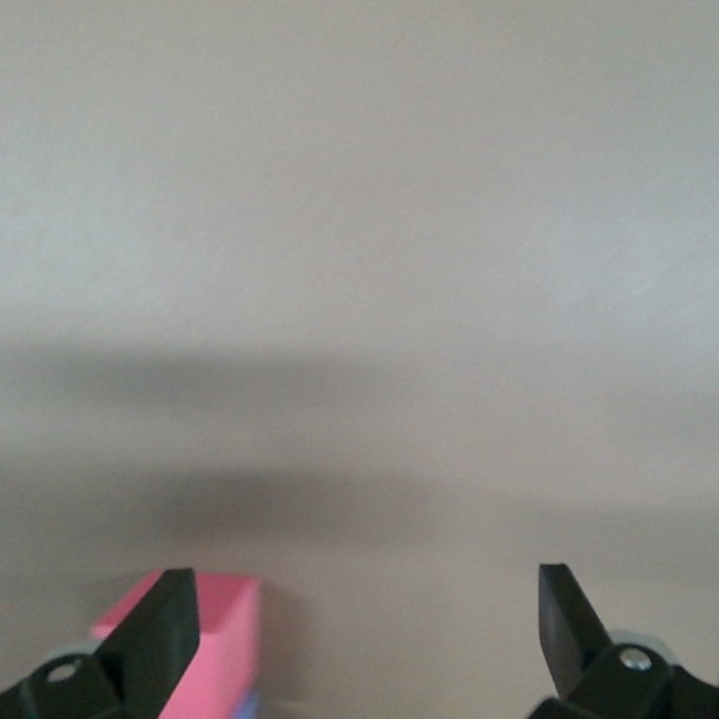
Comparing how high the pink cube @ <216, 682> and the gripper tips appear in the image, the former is lower.
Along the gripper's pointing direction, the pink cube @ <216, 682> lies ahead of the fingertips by 9.4 cm.
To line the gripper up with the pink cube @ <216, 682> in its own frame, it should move 7.8 cm to the left and 10.1 cm down.
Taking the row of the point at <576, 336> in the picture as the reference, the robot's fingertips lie below it.
